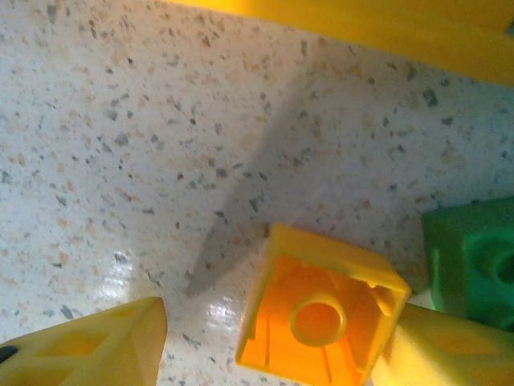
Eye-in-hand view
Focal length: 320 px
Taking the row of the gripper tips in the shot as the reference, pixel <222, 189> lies above it.
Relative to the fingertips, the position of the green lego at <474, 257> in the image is higher.
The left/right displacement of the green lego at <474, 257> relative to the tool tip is 5 centimetres to the right.
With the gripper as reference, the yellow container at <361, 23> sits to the right.
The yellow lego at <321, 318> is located 2 centimetres from the end effector's fingertips.
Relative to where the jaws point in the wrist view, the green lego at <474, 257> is 3 centimetres up.
